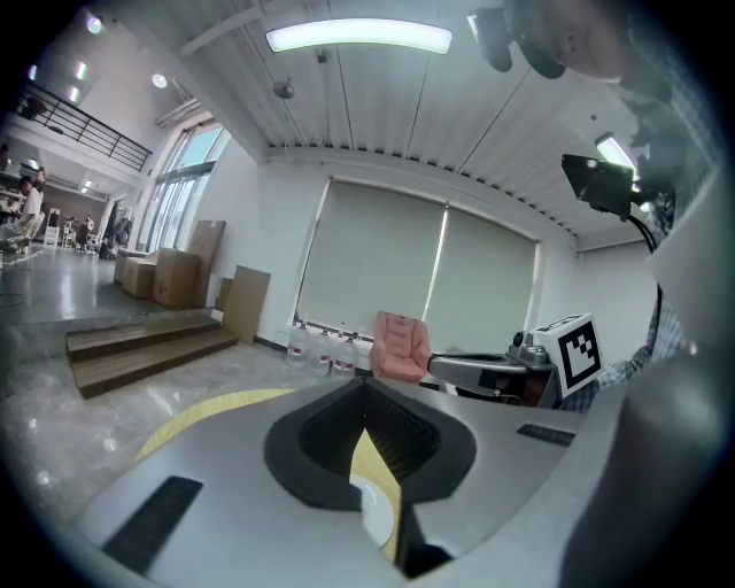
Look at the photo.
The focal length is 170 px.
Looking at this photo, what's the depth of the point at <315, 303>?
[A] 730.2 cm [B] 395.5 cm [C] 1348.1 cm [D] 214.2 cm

[D]

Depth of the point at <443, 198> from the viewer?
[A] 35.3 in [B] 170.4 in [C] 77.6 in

[C]

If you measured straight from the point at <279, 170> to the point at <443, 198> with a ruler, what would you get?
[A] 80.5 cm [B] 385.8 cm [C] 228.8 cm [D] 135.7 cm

[C]

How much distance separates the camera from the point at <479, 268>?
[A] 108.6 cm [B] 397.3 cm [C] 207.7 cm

[C]

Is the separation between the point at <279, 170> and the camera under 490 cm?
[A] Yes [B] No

[A]

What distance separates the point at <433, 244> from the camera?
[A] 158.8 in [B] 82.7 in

[B]

